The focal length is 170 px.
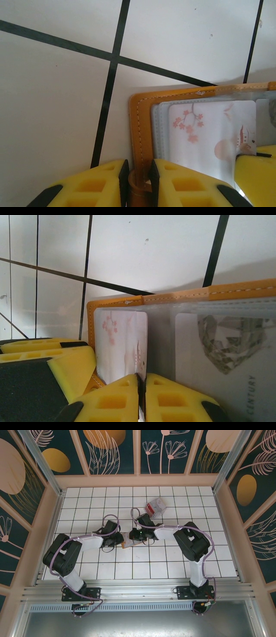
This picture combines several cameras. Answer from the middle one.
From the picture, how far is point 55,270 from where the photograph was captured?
17.5 cm

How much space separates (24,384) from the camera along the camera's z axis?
0.092 metres

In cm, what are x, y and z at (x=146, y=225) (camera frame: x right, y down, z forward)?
(0.5, -5.5, 10.1)

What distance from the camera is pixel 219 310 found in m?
0.063

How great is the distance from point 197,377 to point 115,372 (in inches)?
2.33

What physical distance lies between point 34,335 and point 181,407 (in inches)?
8.92

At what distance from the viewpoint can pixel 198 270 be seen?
0.084 meters

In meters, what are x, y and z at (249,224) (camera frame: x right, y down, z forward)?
(0.046, -0.038, 0.070)

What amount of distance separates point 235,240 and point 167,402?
74 mm

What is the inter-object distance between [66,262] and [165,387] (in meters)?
0.144

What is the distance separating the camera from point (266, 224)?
0.218 ft

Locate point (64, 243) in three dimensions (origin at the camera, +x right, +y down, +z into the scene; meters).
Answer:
(-0.068, -0.070, 0.159)

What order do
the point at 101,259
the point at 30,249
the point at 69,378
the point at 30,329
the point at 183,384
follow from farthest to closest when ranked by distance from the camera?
the point at 30,329 → the point at 30,249 → the point at 101,259 → the point at 69,378 → the point at 183,384

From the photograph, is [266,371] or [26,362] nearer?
[266,371]

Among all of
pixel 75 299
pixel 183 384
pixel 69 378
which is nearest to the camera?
pixel 183 384

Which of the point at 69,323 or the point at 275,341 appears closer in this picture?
the point at 275,341

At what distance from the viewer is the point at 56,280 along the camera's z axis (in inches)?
6.89

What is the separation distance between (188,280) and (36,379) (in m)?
0.099

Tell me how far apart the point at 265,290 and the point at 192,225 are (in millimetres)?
47

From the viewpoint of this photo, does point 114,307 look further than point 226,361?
Yes

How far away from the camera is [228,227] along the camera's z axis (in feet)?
0.245

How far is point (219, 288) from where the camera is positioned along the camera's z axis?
0.070 m

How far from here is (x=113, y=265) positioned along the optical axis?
0.122 meters
